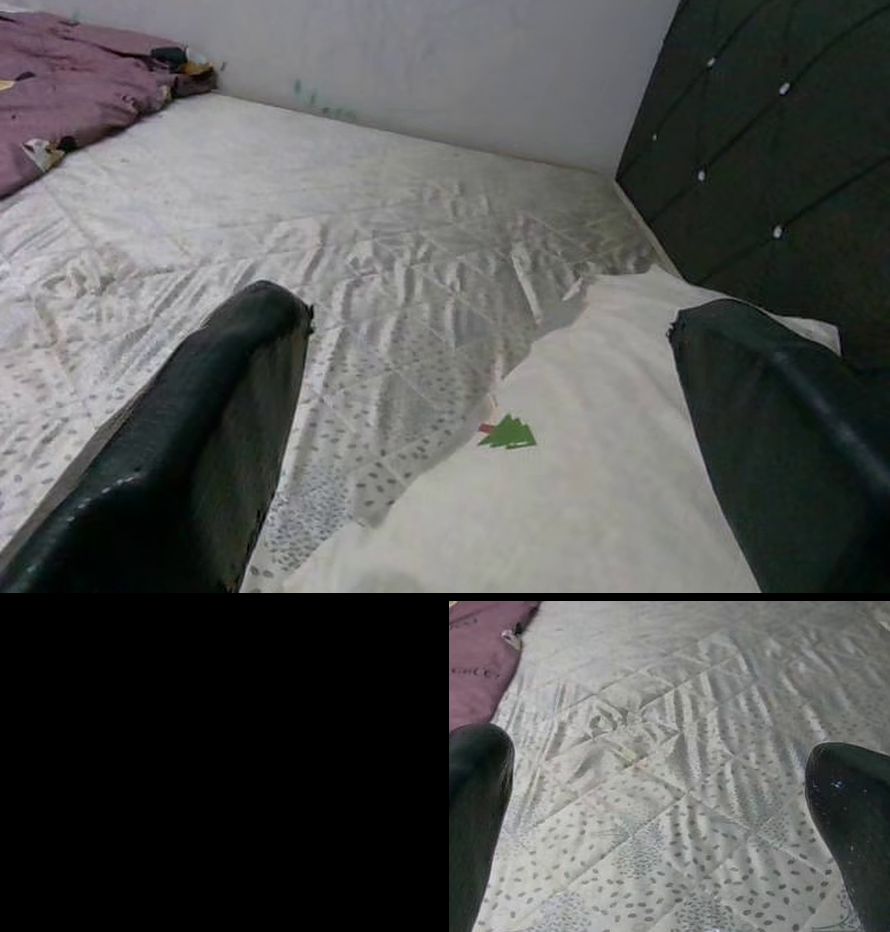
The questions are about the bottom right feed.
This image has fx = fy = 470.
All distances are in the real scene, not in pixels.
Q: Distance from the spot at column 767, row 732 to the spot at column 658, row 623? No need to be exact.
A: Approximately 17 inches
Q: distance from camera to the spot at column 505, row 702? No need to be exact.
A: Approximately 31 inches
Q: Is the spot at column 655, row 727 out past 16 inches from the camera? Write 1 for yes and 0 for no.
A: 1
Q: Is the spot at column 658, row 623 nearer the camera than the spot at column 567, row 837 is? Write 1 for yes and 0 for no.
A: 0
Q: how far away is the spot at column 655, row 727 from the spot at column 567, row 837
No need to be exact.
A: Approximately 9 inches
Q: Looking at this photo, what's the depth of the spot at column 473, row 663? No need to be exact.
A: Approximately 34 inches
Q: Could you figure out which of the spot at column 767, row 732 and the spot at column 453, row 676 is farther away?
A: The spot at column 453, row 676
